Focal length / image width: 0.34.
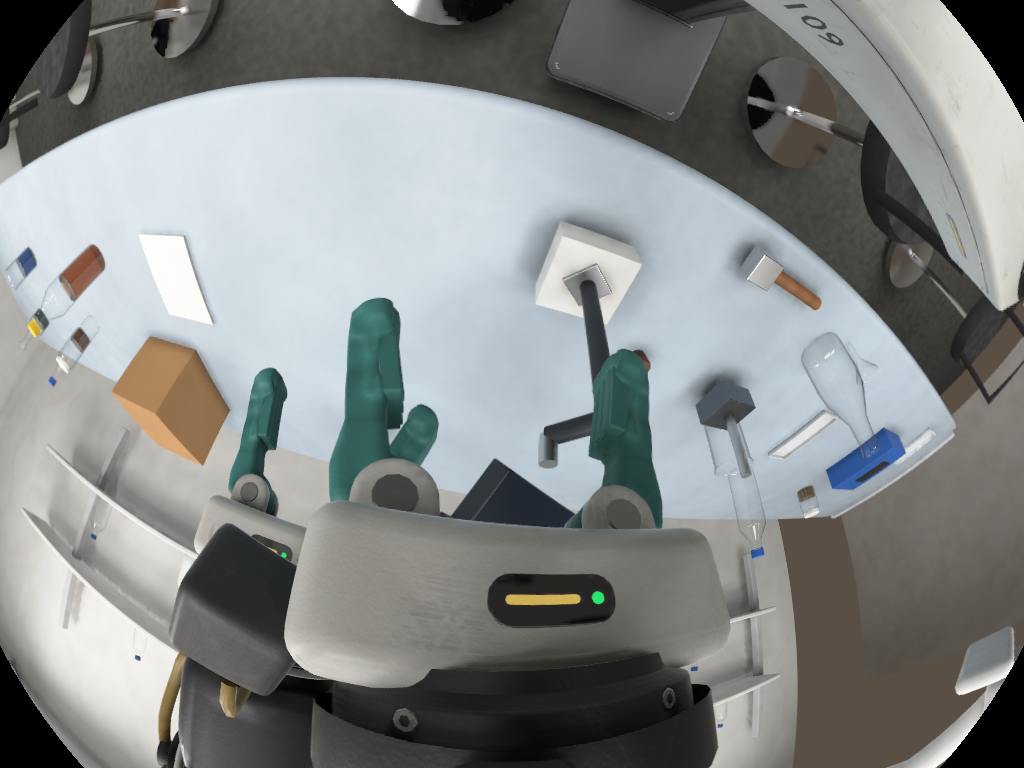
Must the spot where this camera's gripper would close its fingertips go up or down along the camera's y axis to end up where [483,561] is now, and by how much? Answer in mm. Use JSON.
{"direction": "down", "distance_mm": 38}

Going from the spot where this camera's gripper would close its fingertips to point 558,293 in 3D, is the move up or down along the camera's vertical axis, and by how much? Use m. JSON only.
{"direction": "up", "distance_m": 0.107}

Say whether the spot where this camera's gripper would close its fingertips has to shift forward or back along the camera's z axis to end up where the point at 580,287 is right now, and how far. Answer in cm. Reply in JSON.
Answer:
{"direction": "forward", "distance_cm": 30.2}

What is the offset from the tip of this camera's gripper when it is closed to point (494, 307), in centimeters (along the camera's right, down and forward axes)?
(-2.5, -11.0, 42.5)

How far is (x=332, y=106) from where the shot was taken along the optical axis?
296 mm

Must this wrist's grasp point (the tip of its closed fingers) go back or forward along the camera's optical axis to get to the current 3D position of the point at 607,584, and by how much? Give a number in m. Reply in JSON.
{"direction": "back", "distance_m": 0.078}

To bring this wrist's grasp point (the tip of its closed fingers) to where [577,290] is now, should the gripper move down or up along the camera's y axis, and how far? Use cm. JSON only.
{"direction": "up", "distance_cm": 10.9}

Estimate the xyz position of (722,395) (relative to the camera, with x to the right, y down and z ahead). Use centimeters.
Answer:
(40.7, 2.2, 58.6)

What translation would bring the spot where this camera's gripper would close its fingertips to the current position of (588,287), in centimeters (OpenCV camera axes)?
(9.7, -10.6, 28.8)

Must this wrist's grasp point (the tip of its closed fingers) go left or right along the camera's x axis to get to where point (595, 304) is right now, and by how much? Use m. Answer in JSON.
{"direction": "right", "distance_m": 0.100}

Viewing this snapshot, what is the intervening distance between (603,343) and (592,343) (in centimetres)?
1.1

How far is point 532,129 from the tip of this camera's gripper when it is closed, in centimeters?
35.5

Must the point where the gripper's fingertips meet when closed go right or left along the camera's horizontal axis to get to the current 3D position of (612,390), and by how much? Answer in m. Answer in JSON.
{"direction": "right", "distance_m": 0.035}

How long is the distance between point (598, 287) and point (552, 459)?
0.243 meters

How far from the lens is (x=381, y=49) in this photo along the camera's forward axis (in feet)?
2.353

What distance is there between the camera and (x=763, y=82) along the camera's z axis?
23.83 inches

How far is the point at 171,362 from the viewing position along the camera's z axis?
2.021ft

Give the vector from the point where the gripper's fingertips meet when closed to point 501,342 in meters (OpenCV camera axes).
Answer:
(-0.016, -0.060, 0.484)

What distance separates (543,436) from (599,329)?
13.1 cm

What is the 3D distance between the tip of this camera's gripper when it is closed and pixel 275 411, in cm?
12.4
